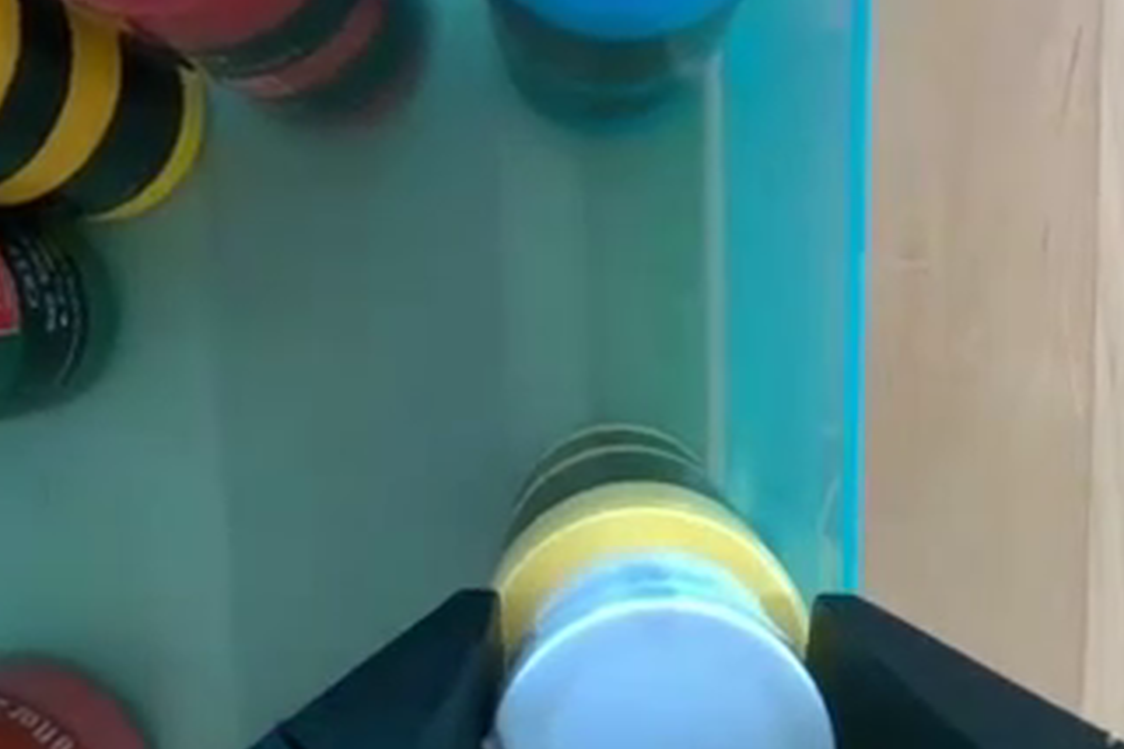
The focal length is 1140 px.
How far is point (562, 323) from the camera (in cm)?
17.8
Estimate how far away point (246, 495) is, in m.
0.183
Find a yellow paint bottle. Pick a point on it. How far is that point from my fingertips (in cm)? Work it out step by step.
Where the fingertips would meet: at (651, 643), depth ~ 11.0 cm
Yellow paint bottle: at (663, 726), depth ~ 8.6 cm
Ahead = object depth - fingertip depth = 8.6 - 11.0 = -2.4 cm
Right of the fingertips ~ -0.1 cm
Down from the fingertips ~ 0.2 cm
Total distance = sqrt(ahead**2 + right**2 + down**2) = sqrt((-2.4)**2 + (-0.1)**2 + 0.2**2) = 2.4 cm
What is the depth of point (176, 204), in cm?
17.6
